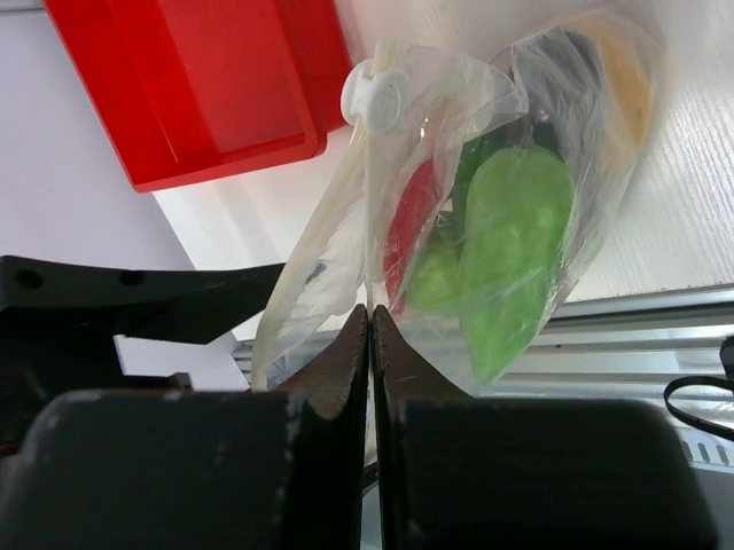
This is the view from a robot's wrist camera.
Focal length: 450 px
Query: I need to line up with the green vegetable at 521,189. How far sideways? Round it. Say it as you would aloud.
Result: Seven centimetres to the right.
Query: How far should the end effector advance along its axis to be level with the green vegetable at 521,189? Round it. Say it as you would aloud.
Result: Eight centimetres.
